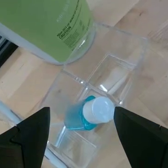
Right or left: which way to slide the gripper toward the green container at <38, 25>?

left

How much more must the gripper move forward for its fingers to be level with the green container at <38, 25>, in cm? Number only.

5.2

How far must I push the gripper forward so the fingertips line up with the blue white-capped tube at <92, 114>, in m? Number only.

0.010

